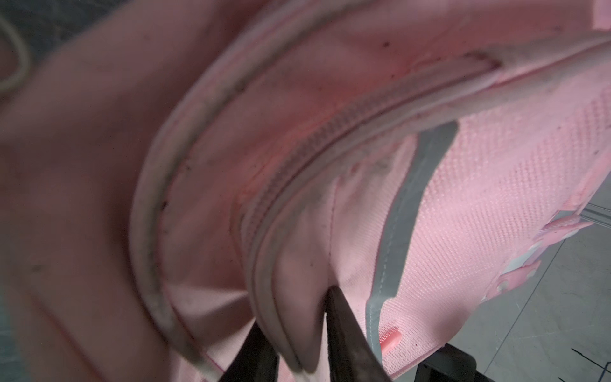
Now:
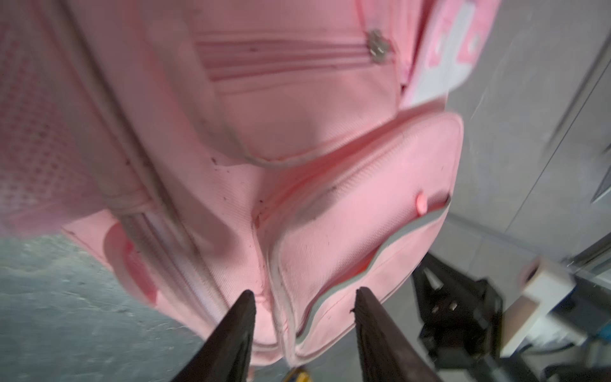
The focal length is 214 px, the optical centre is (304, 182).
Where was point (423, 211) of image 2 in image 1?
moved
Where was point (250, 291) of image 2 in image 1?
moved
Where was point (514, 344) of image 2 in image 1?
out of view
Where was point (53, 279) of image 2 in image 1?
out of view
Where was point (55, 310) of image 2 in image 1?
out of view
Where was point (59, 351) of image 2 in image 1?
out of view
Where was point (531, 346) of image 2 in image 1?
out of view
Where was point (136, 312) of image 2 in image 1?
out of view
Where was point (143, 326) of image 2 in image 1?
out of view
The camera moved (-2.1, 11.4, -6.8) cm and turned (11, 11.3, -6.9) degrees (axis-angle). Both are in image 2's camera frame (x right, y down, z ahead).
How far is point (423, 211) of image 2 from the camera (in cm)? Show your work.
In image 1: it moved, so can't triangulate
Depth by eye ≈ 19.6 cm
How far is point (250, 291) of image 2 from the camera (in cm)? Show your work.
In image 1: it moved, so can't triangulate
Depth by eye ≈ 8.0 cm
